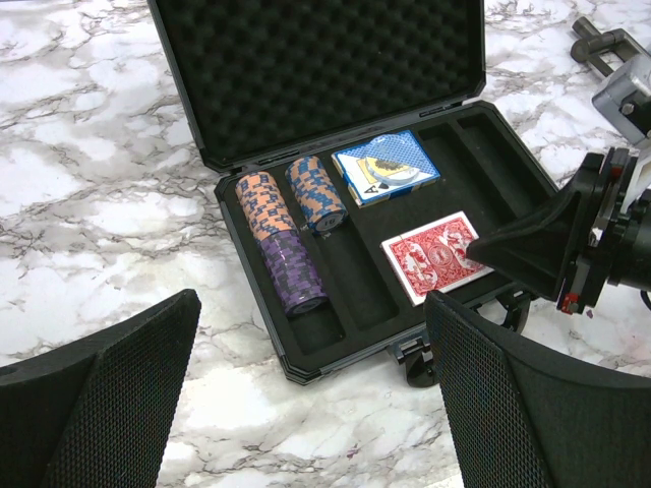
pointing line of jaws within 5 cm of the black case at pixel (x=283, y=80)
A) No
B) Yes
A
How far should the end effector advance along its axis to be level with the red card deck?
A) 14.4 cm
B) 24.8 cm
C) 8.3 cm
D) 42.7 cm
A
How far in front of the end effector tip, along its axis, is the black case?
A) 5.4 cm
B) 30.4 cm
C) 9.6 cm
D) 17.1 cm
B
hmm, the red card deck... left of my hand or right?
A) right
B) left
A
